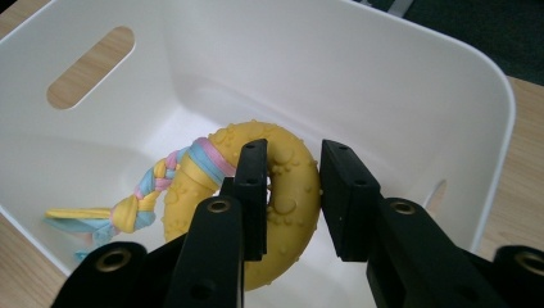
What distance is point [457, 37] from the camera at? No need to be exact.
110 cm
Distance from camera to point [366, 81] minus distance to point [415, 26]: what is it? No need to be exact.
5 cm
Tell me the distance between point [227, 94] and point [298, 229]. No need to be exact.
23 cm
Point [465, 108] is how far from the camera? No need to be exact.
15 cm
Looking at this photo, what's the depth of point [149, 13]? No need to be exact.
23 cm
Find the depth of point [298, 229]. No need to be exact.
9 cm
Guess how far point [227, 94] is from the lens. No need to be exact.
30 cm
